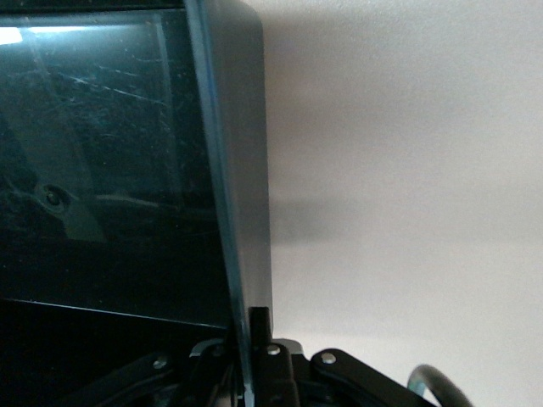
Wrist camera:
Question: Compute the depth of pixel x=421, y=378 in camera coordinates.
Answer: Close to 26.6 cm.

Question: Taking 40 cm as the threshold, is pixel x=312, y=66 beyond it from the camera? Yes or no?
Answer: No

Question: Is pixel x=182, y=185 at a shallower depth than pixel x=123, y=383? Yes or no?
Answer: No

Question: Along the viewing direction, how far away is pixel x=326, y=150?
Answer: Depth: 19.9 cm.

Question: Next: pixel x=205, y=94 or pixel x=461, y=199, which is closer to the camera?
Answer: Pixel x=205, y=94 is closest.

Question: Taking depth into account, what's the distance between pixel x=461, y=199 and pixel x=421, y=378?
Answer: I get 15.7 cm.

